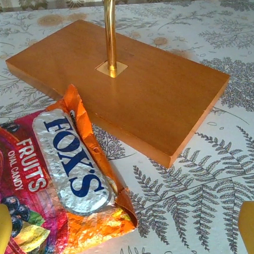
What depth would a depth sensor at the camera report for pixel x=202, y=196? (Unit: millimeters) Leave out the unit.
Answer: 170
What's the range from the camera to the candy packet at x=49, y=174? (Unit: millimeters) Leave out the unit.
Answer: 148
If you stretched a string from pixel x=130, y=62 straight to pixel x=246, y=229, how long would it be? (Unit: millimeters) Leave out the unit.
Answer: 198
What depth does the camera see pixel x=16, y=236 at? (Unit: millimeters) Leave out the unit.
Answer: 126
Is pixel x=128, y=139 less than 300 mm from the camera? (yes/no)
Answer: yes
